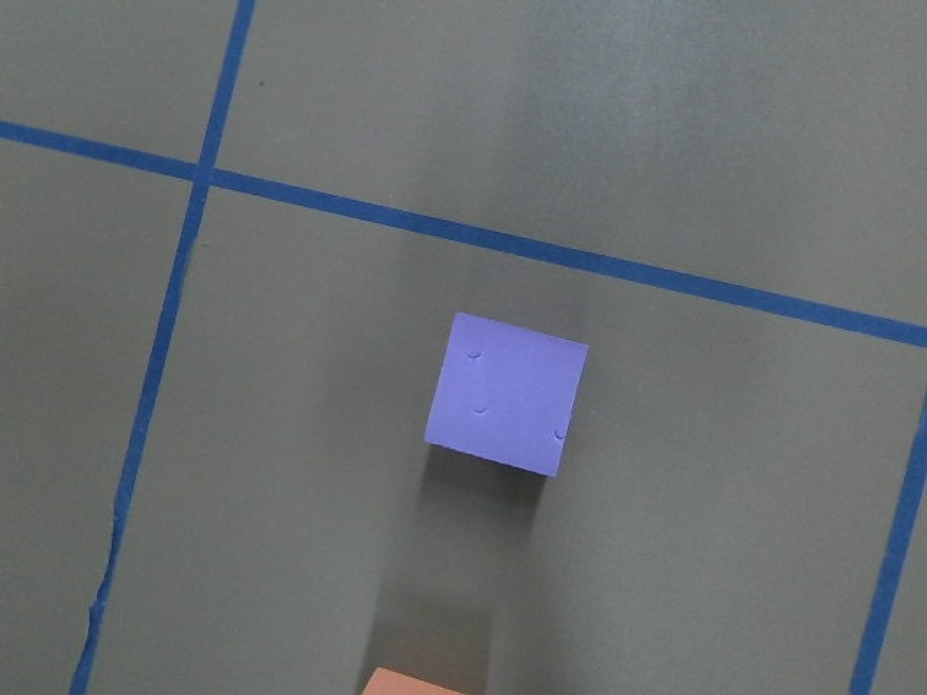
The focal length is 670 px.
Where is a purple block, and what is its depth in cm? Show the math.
Location: (510, 377)
Endpoints: (440, 377), (571, 411)
Size in the image = √((571 - 440)² + (411 - 377)²) = 135 px
Real size ≈ 6.0 cm
Distance from the camera = focal length × real size / size in the image = 670 × 6.0 / 135 = 29.8 cm
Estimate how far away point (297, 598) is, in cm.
37.1
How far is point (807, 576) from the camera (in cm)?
33.8
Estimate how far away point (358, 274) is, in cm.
37.1
